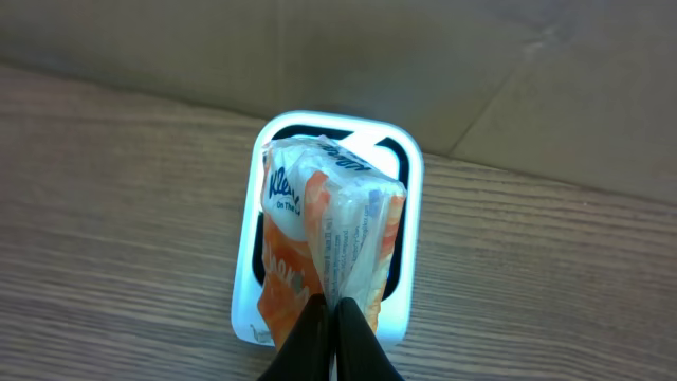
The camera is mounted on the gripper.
[INFO] true distance pixel (524, 110) to pixel (162, 110): 27.1 cm
[INFO] far object pixel (524, 110) vs pixel (162, 110): Pixel (162, 110)
[INFO] pixel (502, 166) distance from lens: 28.7 cm
